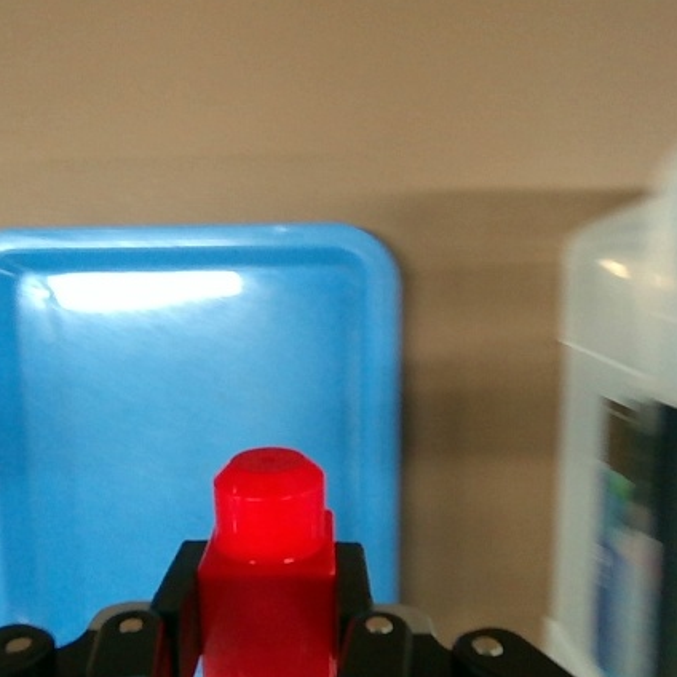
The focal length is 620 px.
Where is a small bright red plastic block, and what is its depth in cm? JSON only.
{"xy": [265, 591], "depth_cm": 13.8}
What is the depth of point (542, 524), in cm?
40.8
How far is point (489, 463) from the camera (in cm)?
40.2
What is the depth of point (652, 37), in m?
0.36
